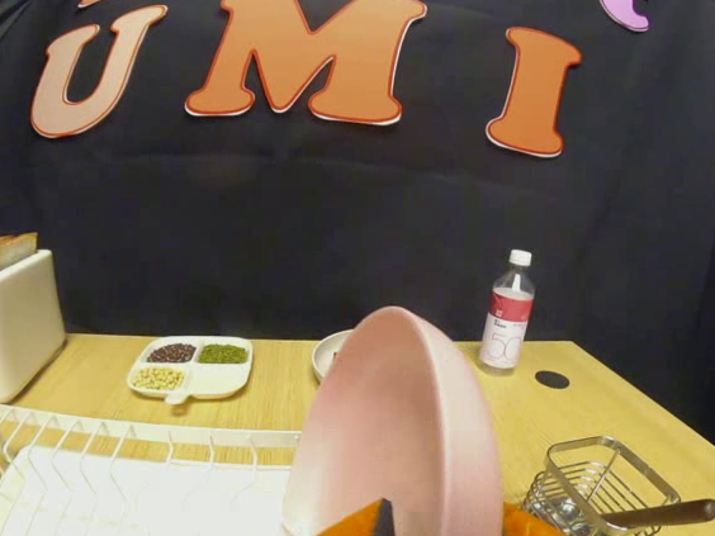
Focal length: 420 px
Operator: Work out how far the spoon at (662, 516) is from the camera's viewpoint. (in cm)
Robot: Estimated at 11.7 centimeters.
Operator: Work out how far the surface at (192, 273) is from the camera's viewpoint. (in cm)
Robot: Estimated at 62.6 centimeters.
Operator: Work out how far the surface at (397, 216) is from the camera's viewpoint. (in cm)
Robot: Estimated at 63.8 centimeters.
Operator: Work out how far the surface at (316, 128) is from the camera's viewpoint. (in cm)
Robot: Estimated at 59.6 centimeters.
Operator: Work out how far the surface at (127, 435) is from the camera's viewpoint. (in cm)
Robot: Estimated at 26.2 centimeters.
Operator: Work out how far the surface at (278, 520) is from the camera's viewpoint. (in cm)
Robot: Estimated at 24.4 centimeters.
